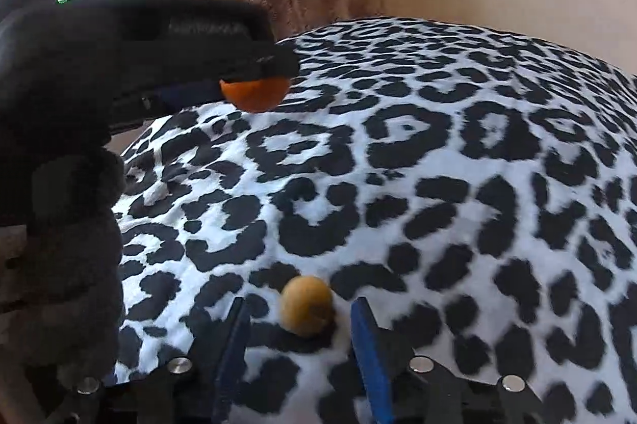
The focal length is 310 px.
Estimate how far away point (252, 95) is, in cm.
15.0
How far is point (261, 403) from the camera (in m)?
0.126
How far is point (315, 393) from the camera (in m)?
0.125
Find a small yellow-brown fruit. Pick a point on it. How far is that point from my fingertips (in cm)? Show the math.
Where the fingertips would meet: at (299, 314), depth ≈ 12.9 cm
Small yellow-brown fruit: at (307, 313), depth ≈ 13.5 cm
Ahead = object depth - fingertip depth = 13.5 - 12.9 = 0.6 cm
Right of the fingertips ≈ 0.3 cm
Down from the fingertips ≈ 0.1 cm
Distance = √(ahead² + right² + down²) = √(0.6² + 0.3² + 0.1²) = 0.7 cm
